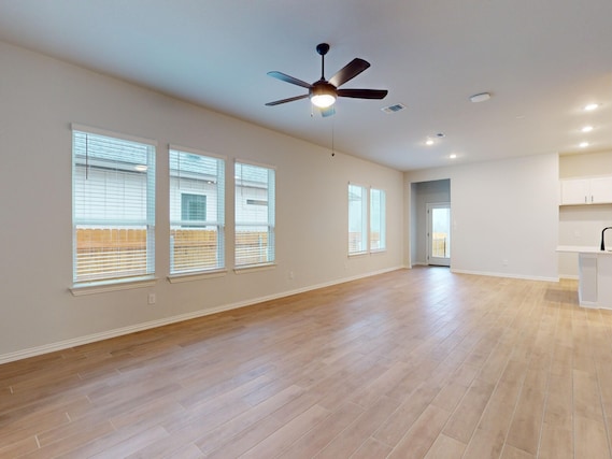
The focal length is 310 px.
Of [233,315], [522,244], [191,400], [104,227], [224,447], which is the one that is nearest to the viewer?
[224,447]

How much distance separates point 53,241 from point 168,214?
1.26 meters

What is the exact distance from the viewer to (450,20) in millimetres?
2644

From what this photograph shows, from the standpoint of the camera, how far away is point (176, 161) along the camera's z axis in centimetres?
416

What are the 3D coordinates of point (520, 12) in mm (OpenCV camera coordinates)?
(1717, -1750, 2564)

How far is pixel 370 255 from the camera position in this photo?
8.19m

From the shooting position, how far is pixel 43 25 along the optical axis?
2575mm

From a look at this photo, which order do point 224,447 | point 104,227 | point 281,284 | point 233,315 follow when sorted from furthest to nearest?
point 281,284
point 233,315
point 104,227
point 224,447

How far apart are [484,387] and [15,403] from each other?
11.8 ft

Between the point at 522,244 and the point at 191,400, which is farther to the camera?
the point at 522,244

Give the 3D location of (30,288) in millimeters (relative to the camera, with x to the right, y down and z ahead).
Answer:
(-2752, 591, 2954)

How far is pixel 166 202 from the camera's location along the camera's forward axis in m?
3.99

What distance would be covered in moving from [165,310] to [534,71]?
206 inches

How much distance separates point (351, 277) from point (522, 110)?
14.9 feet

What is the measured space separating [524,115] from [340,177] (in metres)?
3.46

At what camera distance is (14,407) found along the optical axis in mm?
2129

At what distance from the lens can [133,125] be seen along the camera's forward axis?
3713mm

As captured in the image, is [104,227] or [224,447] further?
[104,227]

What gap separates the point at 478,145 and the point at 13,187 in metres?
7.62

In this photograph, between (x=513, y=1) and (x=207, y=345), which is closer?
(x=513, y=1)

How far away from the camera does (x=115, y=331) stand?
11.6 feet

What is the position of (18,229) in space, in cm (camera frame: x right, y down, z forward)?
(-282, 0, 290)

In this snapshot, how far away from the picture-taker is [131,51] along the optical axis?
2.98 m
